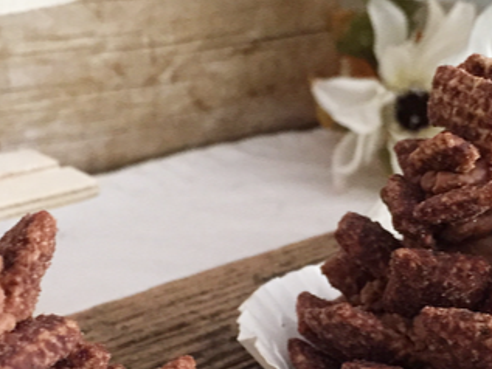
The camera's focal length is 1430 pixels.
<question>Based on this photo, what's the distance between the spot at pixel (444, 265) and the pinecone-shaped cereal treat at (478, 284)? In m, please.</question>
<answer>Approx. 0.007 m.</answer>
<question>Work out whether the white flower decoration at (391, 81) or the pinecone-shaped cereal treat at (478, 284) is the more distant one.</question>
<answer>The white flower decoration.</answer>
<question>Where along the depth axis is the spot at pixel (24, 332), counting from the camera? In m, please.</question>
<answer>Approx. 0.201 m.</answer>
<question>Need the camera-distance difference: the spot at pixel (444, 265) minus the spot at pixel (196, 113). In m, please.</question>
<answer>Approx. -0.166 m.</answer>
